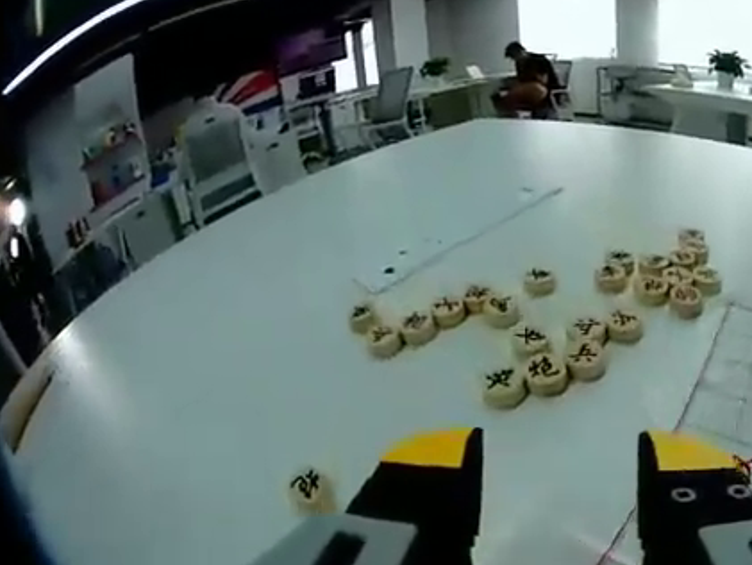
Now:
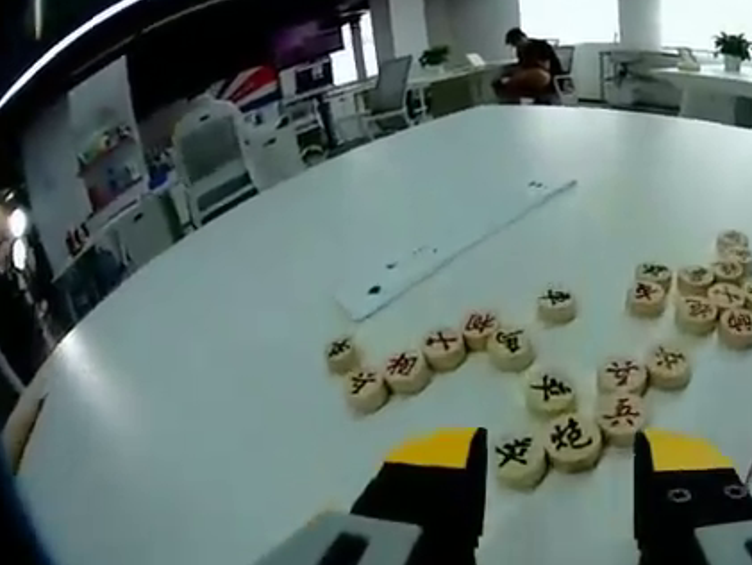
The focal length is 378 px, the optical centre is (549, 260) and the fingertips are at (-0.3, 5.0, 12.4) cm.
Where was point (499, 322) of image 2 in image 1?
[493, 291]
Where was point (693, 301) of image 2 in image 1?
[649, 279]
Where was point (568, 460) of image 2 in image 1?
[542, 384]
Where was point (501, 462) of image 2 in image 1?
[490, 385]
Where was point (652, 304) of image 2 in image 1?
[615, 281]
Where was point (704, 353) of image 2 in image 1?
[656, 318]
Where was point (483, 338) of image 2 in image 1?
[479, 303]
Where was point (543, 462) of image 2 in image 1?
[523, 386]
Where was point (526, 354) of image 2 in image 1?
[513, 314]
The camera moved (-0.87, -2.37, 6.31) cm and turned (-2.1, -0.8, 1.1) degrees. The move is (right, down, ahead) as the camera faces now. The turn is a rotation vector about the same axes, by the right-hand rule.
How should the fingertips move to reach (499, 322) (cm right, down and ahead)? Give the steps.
Same point in image 1: (493, 291)
Lens distortion: small
With the camera's turn undone = (493, 291) rotated by (2.1, 0.8, -1.1) degrees = (499, 278)
Shift in y = 278 − 322 = -44 px
Pixels from centre = 278 − 260 = 18 px
Depth = (focal length × move down − pixels from centre × move ahead) ÷ shift = (378 × (-2.37) − 18 × 6.31) ÷ (-44) = (-895.86 − 113.58) ÷ (-44) = -1009.44 ÷ (-44) = 22.9 cm
Right of the camera = (x − centre x) × depth ÷ focal length = (499 − 549) × 22.9 ÷ 378 = -3.0 cm
Down from the camera = (y − centre y) × depth ÷ focal length = (322 − 260) × 22.9 ÷ 378 = 3.8 cm
From the fingertips = (right, down, depth) − fingertips = (-3.0, 3.8, 22.9) − (-0.3, 5.0, 12.4) = (-2.7, -1.2, 10.5) cm
Between the fingers? no
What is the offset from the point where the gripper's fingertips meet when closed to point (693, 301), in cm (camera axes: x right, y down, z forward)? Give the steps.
Same point in image 1: (649, 279)
Lens distortion: too large to triangulate
Estimated depth ≈ 23.1 cm
Right of the camera ≈ 9.4 cm
Down from the camera ≈ 2.6 cm
From the fingertips = (right, down, depth) − fingertips = (9.4, 2.6, 23.1) − (-0.3, 5.0, 12.4) = (9.7, -2.4, 10.7) cm
Between the fingers? no
